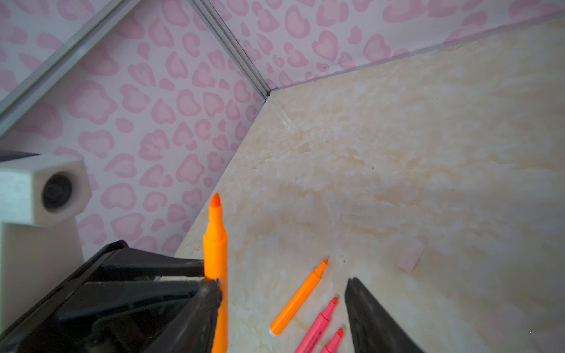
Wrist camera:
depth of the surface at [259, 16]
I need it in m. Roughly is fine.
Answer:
0.53 meters
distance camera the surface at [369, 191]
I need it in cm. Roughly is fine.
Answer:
30 centimeters
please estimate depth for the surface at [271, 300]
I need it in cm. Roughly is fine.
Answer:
31 centimeters
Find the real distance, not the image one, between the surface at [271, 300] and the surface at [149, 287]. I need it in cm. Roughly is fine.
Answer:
23 centimeters
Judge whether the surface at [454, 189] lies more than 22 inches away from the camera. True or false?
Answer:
false
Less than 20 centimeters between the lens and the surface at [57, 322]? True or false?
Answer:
true
